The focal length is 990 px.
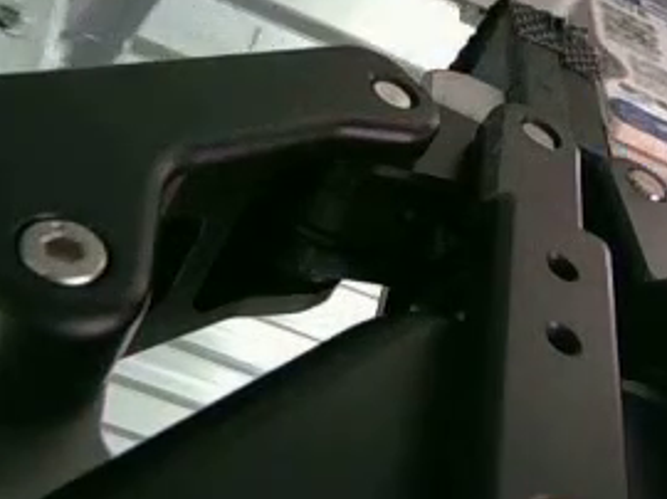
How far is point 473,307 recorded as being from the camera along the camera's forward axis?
0.091 m

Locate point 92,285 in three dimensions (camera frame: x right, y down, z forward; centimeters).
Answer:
(-1.7, 0.2, 7.4)

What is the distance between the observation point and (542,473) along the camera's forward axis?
0.069 metres

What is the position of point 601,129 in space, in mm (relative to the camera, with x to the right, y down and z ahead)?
(38, -17, 135)

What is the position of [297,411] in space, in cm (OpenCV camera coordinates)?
(-0.2, 1.2, 7.7)

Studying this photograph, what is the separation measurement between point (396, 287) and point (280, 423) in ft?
0.141

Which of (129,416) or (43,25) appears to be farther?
(129,416)

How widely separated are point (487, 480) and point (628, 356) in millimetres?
43

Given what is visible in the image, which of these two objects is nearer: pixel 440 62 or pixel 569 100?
pixel 569 100

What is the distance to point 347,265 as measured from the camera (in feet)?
0.376

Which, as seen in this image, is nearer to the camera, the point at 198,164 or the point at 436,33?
the point at 198,164

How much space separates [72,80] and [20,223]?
0.021 meters

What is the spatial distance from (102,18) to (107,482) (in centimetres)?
25.6

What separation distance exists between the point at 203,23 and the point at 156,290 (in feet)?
1.044

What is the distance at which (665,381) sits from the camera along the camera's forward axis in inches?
3.77

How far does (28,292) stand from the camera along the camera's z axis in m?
0.071

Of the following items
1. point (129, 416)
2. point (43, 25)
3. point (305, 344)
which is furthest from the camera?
point (129, 416)

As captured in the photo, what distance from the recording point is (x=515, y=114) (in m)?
0.125

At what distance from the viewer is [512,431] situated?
7.1cm

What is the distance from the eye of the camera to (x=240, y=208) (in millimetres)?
104

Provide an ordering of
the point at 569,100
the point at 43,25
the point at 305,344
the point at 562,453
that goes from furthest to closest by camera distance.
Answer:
the point at 305,344
the point at 43,25
the point at 569,100
the point at 562,453

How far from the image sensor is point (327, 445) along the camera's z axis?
0.246 ft
